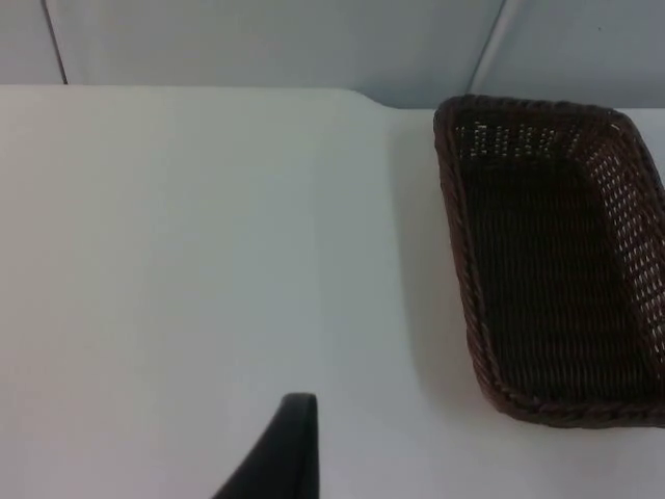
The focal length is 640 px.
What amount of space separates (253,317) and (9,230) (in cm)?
20.5

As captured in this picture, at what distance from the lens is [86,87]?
0.594 metres

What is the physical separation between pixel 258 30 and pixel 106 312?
27.7 cm

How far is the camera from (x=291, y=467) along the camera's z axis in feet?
0.270

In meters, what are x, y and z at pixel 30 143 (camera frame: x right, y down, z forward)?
(-0.265, -0.101, 0.557)

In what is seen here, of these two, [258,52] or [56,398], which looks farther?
[258,52]

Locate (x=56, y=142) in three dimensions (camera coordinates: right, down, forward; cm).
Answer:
(-24.4, -10.3, 56.1)

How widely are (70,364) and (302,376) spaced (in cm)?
16.5

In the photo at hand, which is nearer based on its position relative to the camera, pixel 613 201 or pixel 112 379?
pixel 112 379

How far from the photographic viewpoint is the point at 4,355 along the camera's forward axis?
452 mm

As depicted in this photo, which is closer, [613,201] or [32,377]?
[32,377]

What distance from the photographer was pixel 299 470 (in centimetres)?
8.4

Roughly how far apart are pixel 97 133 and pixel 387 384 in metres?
0.339

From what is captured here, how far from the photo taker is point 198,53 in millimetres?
578

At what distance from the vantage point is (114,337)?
47.1 cm

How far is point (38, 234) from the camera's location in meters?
0.509

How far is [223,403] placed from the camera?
17.92 inches

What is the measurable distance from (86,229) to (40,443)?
0.174 m

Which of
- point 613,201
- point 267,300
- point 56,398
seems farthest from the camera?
point 613,201

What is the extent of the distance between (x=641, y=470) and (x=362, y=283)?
9.84 inches

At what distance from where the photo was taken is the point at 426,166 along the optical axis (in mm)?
610

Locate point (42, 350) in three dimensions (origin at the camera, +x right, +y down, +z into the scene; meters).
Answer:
(-0.210, 0.064, 0.458)

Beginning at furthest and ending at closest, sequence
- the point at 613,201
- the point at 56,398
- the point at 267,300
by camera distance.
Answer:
the point at 613,201 > the point at 267,300 > the point at 56,398
